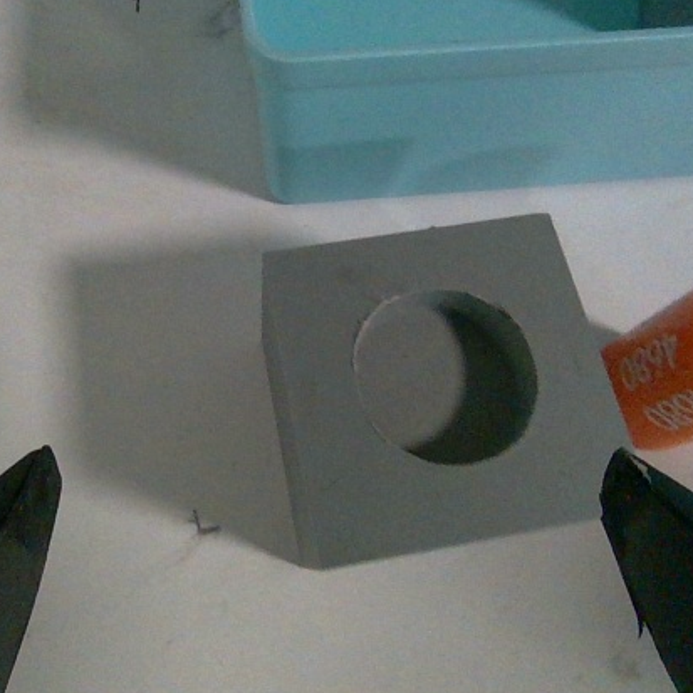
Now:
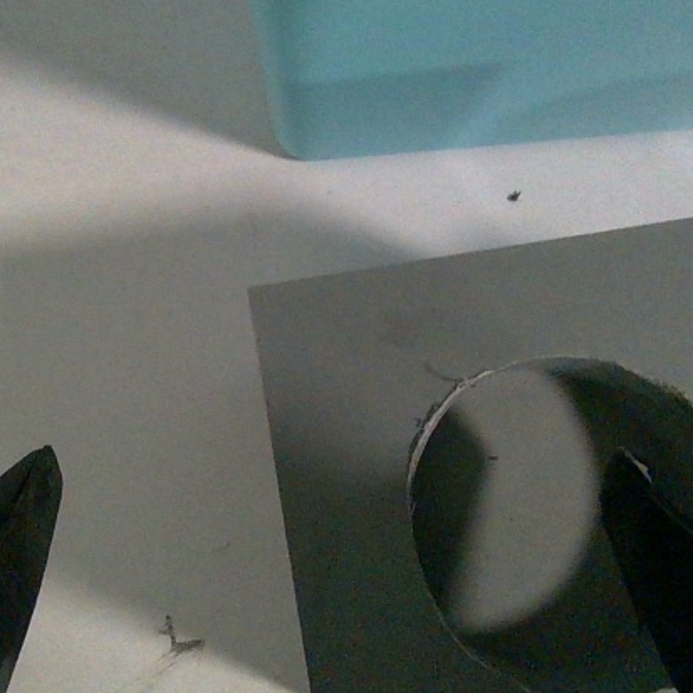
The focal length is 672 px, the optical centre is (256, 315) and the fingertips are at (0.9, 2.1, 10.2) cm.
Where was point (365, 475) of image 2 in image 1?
[329, 353]
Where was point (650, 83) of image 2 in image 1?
[506, 152]
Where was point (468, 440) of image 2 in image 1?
[390, 343]
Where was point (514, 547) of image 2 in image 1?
[417, 404]
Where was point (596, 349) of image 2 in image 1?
[456, 286]
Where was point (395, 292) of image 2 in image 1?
[345, 255]
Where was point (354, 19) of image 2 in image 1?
[322, 110]
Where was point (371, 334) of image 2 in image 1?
[332, 277]
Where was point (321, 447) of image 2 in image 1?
[302, 340]
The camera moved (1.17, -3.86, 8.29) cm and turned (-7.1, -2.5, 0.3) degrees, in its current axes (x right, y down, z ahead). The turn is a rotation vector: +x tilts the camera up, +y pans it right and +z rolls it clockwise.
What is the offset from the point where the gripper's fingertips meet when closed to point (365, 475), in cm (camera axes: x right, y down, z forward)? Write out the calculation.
In image 1: (329, 353)
Lens distortion: small
Without the rotation = (329, 353) rotated by (7.1, 2.5, -0.3) degrees = (359, 269)
Parallax in y = 269 − 475 = -206 px
Pixels from centre = 269 − 315 = -46 px
Depth = (focal length × move down − pixels from centre × move ahead) ÷ parallax = (672 × (-3.86) − (-46) × 8.29) ÷ (-206) = (-2593.92 − (-381.34)) ÷ (-206) = -2212.58 ÷ (-206) = 10.7 cm
Right of the camera = (x − centre x) × depth ÷ focal length = (365 − 256) × 10.7 ÷ 672 = 1.7 cm
Down from the camera = (y − centre y) × depth ÷ focal length = (475 − 315) × 10.7 ÷ 672 = 2.5 cm
Offset = (right, down, depth) − fingertips = (1.7, 2.5, 10.7) − (0.9, 2.1, 10.2) = (0.8, 0.4, 0.5) cm
Between the fingers? yes
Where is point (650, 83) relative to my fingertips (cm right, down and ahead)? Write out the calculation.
In image 1: (506, 152)
Lens distortion: small
Without the rotation = (506, 152) rotated by (7.1, 2.5, -0.3) degrees = (550, 55)
Parallax in x = 550 − 650 = -100 px
Pixels from centre = 550 − 256 = 294 px
Depth = (focal length × move right − pixels from centre × move ahead) ÷ parallax = (672 × 1.17 − 294 × 8.29) ÷ (-100) = (786.24 − 2437.26) ÷ (-100) = -1651.02 ÷ (-100) = 16.5 cm
Right of the camera ≈ 9.8 cm
Down from the camera ≈ -5.8 cm
Offset = (right, down, depth) − fingertips = (9.8, -5.8, 16.5) − (0.9, 2.1, 10.2) = (8.9, -7.9, 6.3) cm
Between the fingers? no
